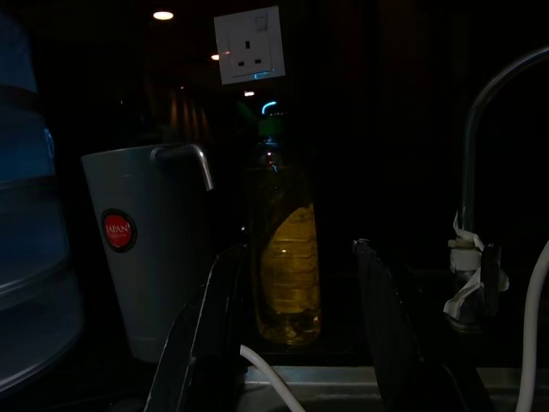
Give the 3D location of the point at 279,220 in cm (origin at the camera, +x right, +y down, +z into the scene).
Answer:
(0.6, 1.6, 40.1)

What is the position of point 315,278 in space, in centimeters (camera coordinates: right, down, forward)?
(4.8, 8.4, 40.4)

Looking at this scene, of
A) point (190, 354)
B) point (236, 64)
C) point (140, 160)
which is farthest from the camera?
point (236, 64)

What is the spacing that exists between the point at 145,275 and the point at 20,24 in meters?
0.356

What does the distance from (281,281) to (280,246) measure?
0.139ft

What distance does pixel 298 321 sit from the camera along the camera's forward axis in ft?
1.359

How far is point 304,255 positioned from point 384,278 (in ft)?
1.042

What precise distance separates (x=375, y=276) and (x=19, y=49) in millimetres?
514

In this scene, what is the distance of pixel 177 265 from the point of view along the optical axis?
0.370 metres

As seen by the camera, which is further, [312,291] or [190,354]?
[312,291]

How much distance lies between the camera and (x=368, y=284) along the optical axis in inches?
3.81

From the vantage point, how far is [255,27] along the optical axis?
0.414 m

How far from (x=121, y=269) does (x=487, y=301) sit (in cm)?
37.3

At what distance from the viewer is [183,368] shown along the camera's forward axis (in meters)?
0.064

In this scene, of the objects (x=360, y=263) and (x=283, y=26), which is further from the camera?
(x=283, y=26)

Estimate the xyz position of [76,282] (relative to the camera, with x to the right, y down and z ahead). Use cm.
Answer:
(-26.2, 10.0, 45.5)

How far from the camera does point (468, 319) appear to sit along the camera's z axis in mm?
386

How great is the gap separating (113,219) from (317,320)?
256 millimetres

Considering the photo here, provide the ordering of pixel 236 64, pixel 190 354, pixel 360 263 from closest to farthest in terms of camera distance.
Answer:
pixel 190 354, pixel 360 263, pixel 236 64

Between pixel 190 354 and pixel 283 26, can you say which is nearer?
pixel 190 354

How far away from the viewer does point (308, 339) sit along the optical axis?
412 mm

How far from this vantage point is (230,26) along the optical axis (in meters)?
0.417

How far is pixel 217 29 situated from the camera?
0.421 m
